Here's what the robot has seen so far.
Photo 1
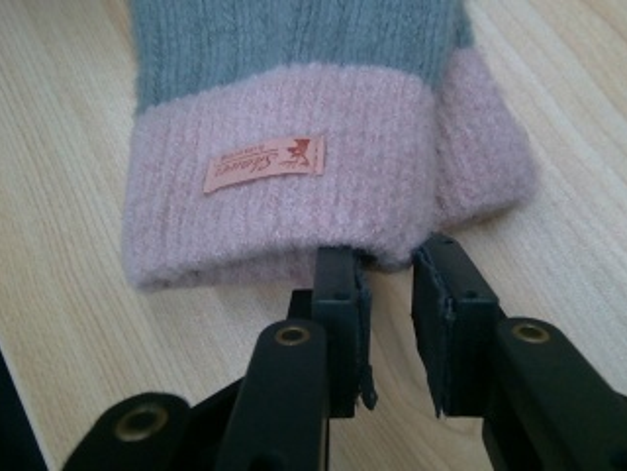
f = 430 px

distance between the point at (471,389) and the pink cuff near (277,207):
6cm
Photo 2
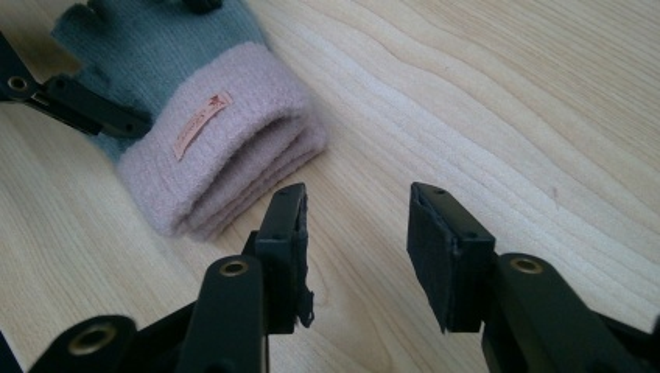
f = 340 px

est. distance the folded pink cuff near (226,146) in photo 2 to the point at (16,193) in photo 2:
14cm
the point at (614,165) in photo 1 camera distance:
13cm
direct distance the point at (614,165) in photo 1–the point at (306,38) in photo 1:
10cm
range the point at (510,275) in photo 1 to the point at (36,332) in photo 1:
15cm
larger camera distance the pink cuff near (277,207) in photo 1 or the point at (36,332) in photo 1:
The point at (36,332) in photo 1
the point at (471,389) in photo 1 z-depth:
7cm
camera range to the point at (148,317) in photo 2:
15cm
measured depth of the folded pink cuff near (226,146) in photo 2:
12cm
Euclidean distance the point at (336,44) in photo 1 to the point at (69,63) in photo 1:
10cm
